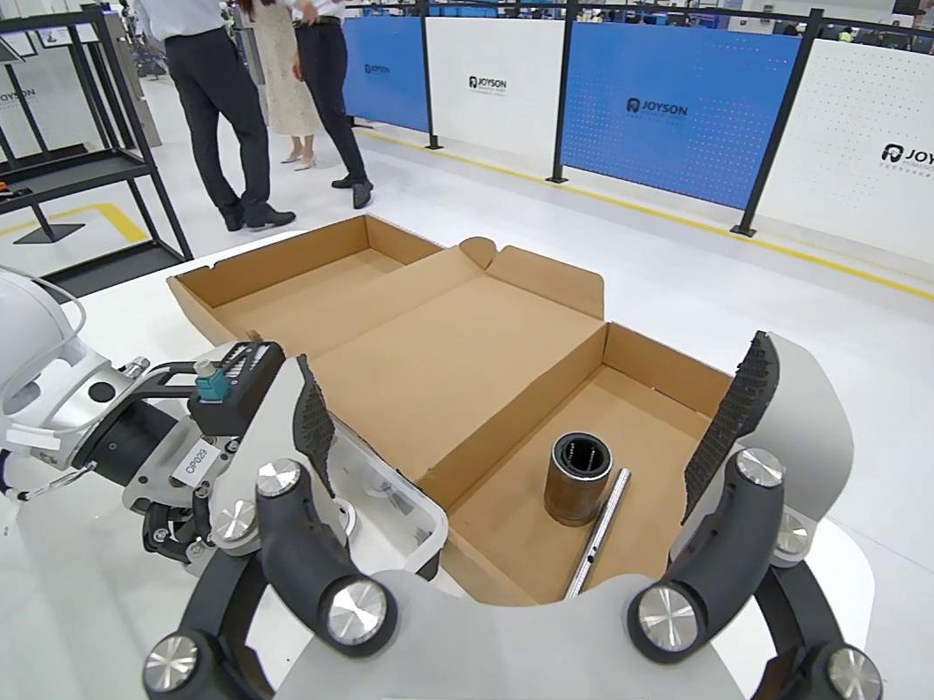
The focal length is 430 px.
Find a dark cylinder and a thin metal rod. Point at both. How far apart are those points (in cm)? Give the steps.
Dark cylinder: at (576, 481), depth ≈ 33.9 cm
Thin metal rod: at (599, 530), depth ≈ 36.3 cm
Difference across the image ≈ 5.6 cm
Depth difference = 36.3 − 33.9 = 2.4 cm
Distance = √(difference across the image² + depth difference²) = √(5.6² + 2.4²) = 6.1 cm
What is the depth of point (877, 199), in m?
2.173
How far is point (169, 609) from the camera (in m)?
0.311
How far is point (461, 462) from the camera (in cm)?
37.7
